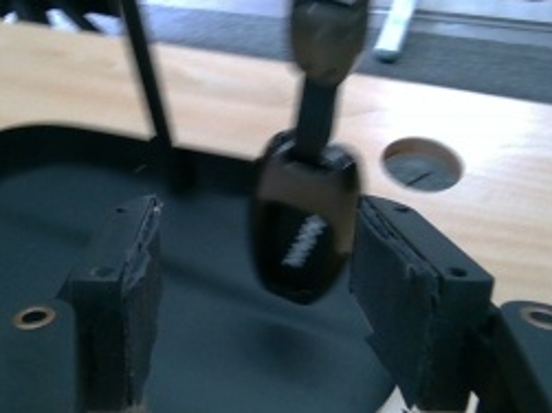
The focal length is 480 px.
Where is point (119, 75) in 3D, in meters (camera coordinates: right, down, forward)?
(-0.132, -0.110, 0.389)

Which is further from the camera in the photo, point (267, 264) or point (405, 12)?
point (405, 12)

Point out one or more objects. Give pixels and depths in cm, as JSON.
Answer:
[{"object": "glossy fob", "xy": [302, 222], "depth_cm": 19.7}]

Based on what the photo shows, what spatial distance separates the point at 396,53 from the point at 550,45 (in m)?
0.463

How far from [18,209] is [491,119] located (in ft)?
1.065

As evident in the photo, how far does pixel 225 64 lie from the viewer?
396mm

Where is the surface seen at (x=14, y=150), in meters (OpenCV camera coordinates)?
(-0.178, -0.038, 0.306)

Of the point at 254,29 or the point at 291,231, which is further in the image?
the point at 254,29

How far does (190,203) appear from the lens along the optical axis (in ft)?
0.967

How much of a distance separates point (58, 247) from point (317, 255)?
164mm

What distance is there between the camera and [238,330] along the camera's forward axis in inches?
9.54

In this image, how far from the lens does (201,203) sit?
0.295 meters

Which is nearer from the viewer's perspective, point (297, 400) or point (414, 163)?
point (297, 400)

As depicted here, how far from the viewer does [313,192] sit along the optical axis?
0.190 m

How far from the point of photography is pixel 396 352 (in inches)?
3.37

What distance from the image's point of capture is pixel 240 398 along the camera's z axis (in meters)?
0.221

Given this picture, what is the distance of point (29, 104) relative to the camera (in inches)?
14.38

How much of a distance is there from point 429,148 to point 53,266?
0.255m
